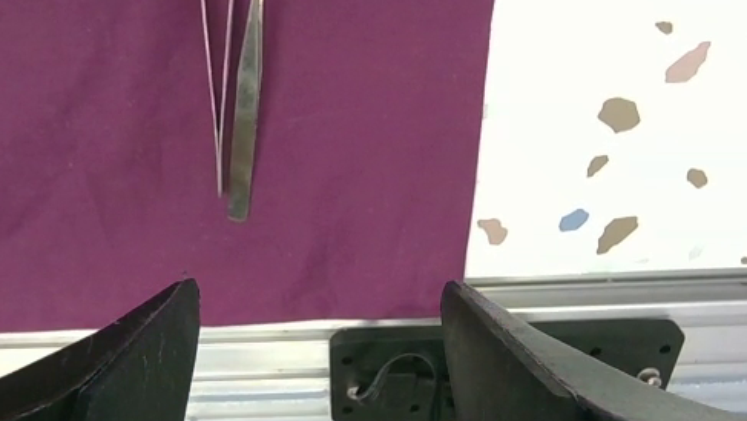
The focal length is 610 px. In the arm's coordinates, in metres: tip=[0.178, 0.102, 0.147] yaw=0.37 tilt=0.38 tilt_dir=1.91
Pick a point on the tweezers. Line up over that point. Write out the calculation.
Tweezers: pixel (240, 137)
Spot straight below the gripper: (319, 116)
Offset right in the image ≈ -0.035 m
Offset up in the image ≈ -0.008 m
Image right, in the arm's axes = (cos(yaw), sin(yaw)) = (cos(0.37), sin(0.37)) = (0.932, 0.362)
Image up, in the arm's axes = (-sin(yaw), cos(yaw)) = (-0.362, 0.932)
Move = offset right * image right + offset up * image up = -0.035 * (0.932, 0.362) + (-0.008) * (-0.362, 0.932) = (-0.030, -0.020) m
Target = tip + move = (0.178, 0.102) + (-0.030, -0.020) = (0.148, 0.082) m
Distance to move = sqrt((-0.030)^2 + (-0.020)^2) = 0.036 m
Lined up before the move (within 0.02 m)? 0.036 >= 0.02, so no
